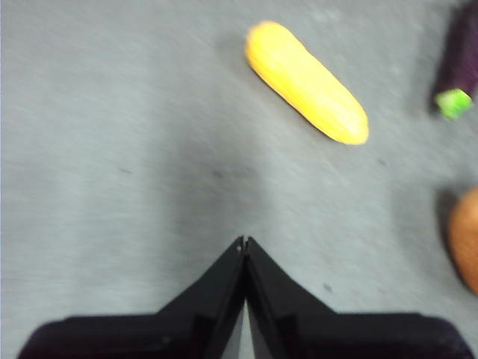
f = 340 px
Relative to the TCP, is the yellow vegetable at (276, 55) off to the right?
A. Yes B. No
A.
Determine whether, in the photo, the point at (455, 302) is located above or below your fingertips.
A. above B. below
B.
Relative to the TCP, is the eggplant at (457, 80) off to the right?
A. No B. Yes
B.
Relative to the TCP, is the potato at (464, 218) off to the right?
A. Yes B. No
A.
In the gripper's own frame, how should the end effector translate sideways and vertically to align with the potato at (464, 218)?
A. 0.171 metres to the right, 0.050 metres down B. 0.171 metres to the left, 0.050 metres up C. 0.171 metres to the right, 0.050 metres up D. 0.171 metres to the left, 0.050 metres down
A.
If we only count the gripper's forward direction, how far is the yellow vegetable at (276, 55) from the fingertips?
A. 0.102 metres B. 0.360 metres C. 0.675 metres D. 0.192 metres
D.
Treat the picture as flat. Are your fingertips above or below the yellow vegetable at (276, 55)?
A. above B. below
B.
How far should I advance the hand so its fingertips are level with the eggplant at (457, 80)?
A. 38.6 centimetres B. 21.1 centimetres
B.
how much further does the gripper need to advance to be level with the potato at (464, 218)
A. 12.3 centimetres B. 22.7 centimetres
A.
